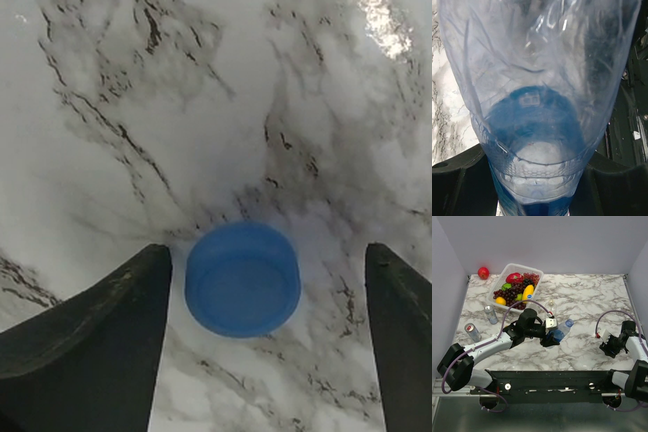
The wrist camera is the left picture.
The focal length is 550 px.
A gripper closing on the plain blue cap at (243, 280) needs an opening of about 3 cm.
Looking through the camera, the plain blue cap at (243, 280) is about 14 cm away.
